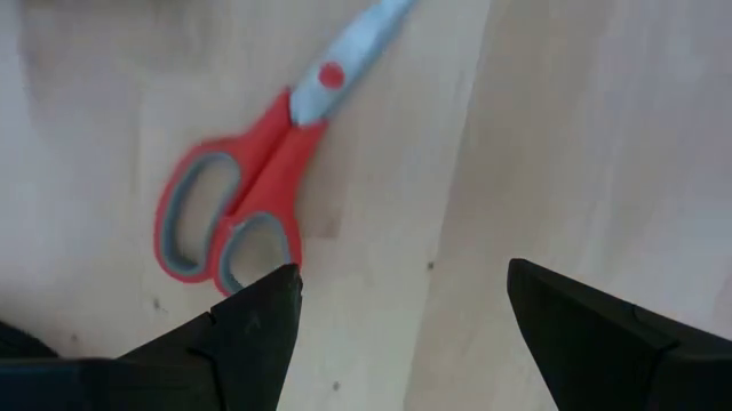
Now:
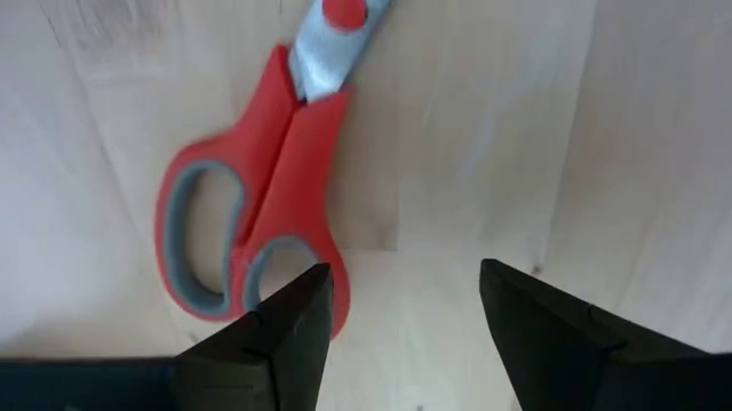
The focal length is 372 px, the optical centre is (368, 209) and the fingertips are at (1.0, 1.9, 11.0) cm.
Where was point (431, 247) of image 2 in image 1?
[364, 239]
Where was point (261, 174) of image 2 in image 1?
[254, 168]
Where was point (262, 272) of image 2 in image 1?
[239, 241]
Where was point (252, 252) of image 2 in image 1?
[236, 221]
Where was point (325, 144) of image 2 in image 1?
[303, 158]
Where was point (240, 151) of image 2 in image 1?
[246, 148]
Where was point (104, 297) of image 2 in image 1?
[88, 255]
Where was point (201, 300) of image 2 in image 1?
[179, 262]
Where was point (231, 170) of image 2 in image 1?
[236, 161]
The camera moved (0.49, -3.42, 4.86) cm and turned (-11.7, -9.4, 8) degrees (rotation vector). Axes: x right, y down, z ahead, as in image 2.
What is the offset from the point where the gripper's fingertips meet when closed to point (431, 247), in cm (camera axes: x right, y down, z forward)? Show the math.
In image 1: (364, 239)
Lens distortion: small
With the camera's turn undone = (364, 239) rotated by (11.7, 9.4, -8) degrees = (425, 159)
Disparity in y = 159 − 247 = -88 px
Pixels from centre = 159 − 209 = -50 px
Depth = (focal length × move down − pixels from centre × move ahead) / disparity = (372 × (-3.42) − (-50) × 4.86) / (-88) = (-1272.24 − (-243)) / (-88) = -1029.24 / (-88) = 11.7 cm
Right of the camera = (x − centre x) × depth / focal length = (431 − 368) × 11.7 / 372 = 2.0 cm
Down from the camera = (y − centre y) × depth / focal length = (247 − 209) × 11.7 / 372 = 1.2 cm
Offset = (right, down, depth) − fingertips = (2.0, 1.2, 11.7) − (1.0, 1.9, 11.0) = (1.0, -0.7, 0.7) cm
Is that point where the fingertips would close? maybe
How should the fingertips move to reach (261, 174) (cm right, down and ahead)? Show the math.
In image 1: (254, 168)
Lens distortion: small
With the camera's turn undone = (254, 168) rotated by (11.7, 9.4, -8) degrees = (305, 104)
Disparity in y = 104 − 174 = -70 px
Pixels from centre = 104 − 209 = -105 px
Depth = (focal length × move down − pixels from centre × move ahead) / disparity = (372 × (-3.42) − (-105) × 4.86) / (-70) = (-1272.24 − (-510.3)) / (-70) = -761.94 / (-70) = 10.9 cm
Right of the camera = (x − centre x) × depth / focal length = (261 − 368) × 10.9 / 372 = -3.1 cm
Down from the camera = (y − centre y) × depth / focal length = (174 − 209) × 10.9 / 372 = -1.0 cm
Offset = (right, down, depth) − fingertips = (-3.1, -1.0, 10.9) − (1.0, 1.9, 11.0) = (-4.1, -2.9, -0.1) cm
Is that point where the fingertips would close? no
